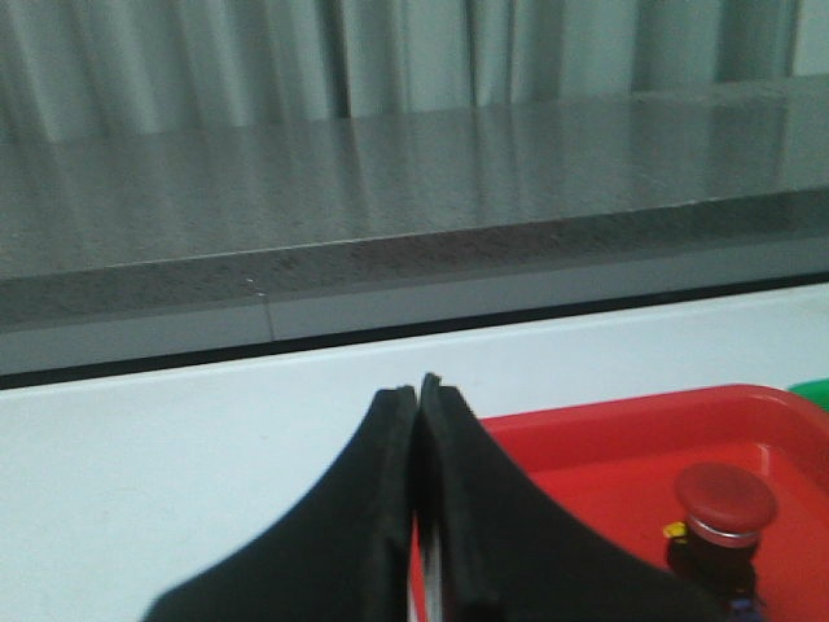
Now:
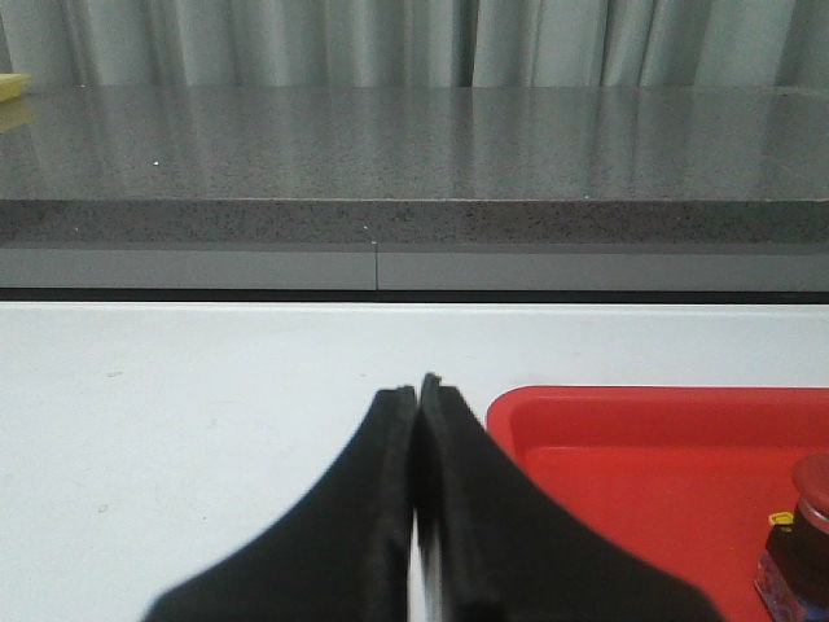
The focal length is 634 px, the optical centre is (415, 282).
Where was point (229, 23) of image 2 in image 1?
[87, 72]
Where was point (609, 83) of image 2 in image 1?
[481, 103]
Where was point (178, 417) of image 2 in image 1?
[62, 517]
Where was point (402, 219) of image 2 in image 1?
[287, 268]
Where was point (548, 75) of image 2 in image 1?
[423, 100]
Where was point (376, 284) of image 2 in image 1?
[266, 336]
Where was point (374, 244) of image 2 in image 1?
[261, 296]
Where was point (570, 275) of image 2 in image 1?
[462, 301]
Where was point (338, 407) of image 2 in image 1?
[239, 477]
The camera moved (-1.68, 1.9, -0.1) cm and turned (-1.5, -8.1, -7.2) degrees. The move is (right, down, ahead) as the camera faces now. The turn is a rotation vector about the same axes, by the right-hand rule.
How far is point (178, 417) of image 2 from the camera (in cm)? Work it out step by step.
Same point in image 1: (62, 517)
Lens distortion: small
With the camera's turn undone = (62, 517) rotated by (1.5, 8.1, 7.2) degrees = (151, 446)
Shift in y = 446 - 417 = 29 px
Pixels from centre = 446 - 282 = 164 px
Depth = (focal length * move down - pixels from centre * move ahead) / shift = (634 * 1.9 - 164 * (-0.1)) / 29 = (1204.6 - (-16.4)) / 29 = 1221 / 29 = 42.1 cm
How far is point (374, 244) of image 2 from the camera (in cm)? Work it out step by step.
Same point in image 1: (261, 296)
Lens distortion: small
With the camera's turn undone = (261, 296) rotated by (1.5, 8.1, 7.2) degrees = (354, 266)
Shift in y = 266 - 244 = 22 px
Pixels from centre = 266 - 282 = -16 px
Depth = (focal length * move down - pixels from centre * move ahead) / shift = (634 * 1.9 - (-16) * (-0.1)) / 22 = (1204.6 - 1.6) / 22 = 1203 / 22 = 54.7 cm
